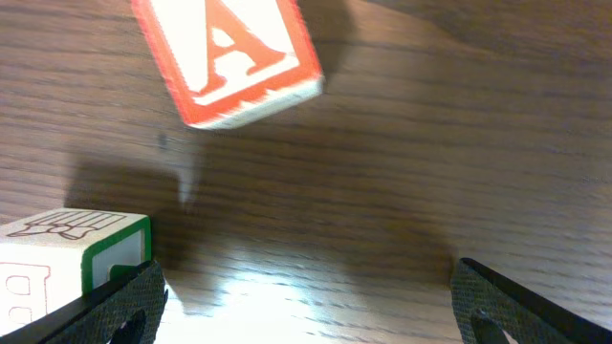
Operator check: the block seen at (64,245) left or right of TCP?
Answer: left
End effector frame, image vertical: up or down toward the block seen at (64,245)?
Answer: up
